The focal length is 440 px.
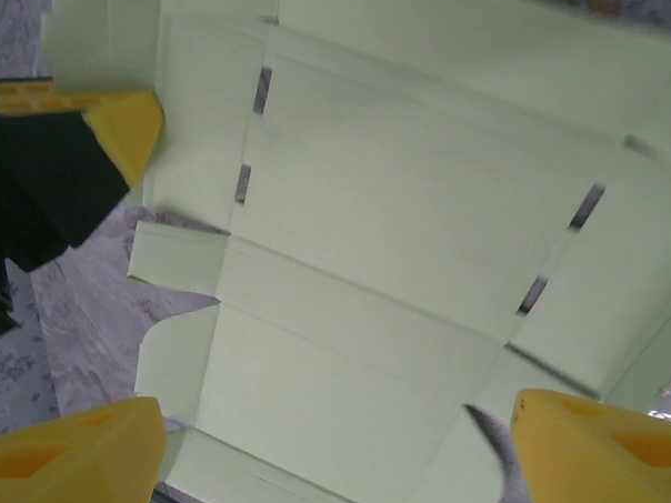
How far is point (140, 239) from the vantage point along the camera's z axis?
0.217 meters

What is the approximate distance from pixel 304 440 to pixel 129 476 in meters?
0.201

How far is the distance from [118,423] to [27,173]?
4.72 inches

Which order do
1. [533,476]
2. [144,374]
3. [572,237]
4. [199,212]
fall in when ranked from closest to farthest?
[533,476], [572,237], [199,212], [144,374]

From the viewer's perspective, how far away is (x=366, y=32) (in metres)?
0.173

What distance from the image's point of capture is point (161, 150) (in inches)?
8.00

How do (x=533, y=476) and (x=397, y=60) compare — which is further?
(x=397, y=60)

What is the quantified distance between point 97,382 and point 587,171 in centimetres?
57.4

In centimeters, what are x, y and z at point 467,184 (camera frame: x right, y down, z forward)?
(5.7, -2.9, 18.8)

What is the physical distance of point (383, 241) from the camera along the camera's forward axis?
0.207 m

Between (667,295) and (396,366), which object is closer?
(667,295)

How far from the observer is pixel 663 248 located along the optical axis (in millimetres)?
167

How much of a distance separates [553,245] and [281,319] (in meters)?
0.138

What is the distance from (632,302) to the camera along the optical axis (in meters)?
0.177

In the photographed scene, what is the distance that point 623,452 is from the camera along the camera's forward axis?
0.065 m

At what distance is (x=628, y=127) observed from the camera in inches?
6.47

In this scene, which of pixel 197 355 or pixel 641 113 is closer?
pixel 641 113

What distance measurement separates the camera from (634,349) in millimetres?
179

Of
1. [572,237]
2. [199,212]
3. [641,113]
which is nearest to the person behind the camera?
[641,113]

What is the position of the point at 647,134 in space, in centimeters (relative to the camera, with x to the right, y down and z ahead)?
(11.8, -4.4, 16.3)

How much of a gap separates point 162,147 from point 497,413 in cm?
21.1

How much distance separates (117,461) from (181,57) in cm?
16.3

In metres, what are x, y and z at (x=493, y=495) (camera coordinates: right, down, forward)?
(0.084, 0.130, 0.229)
